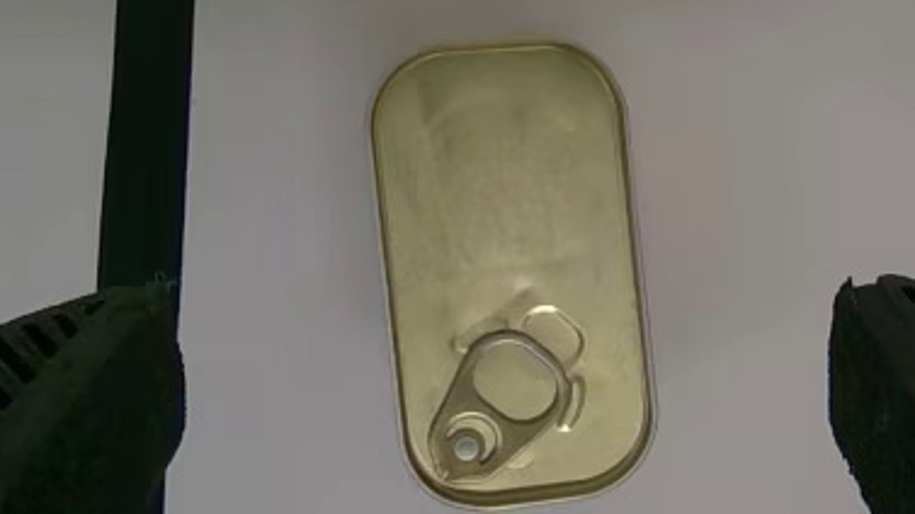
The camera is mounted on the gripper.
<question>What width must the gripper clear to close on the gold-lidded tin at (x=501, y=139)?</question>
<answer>~0.05 metres</answer>
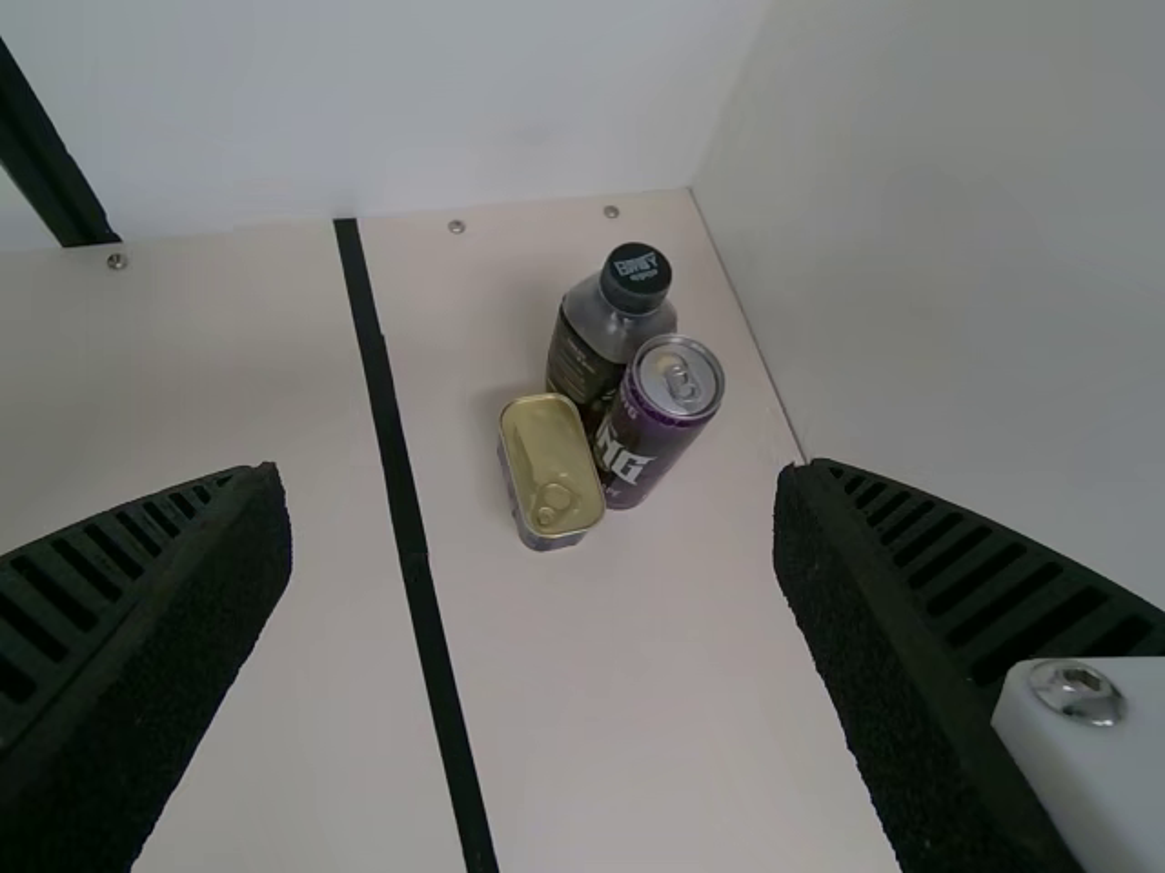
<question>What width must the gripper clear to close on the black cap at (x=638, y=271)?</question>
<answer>~0.04 metres</answer>
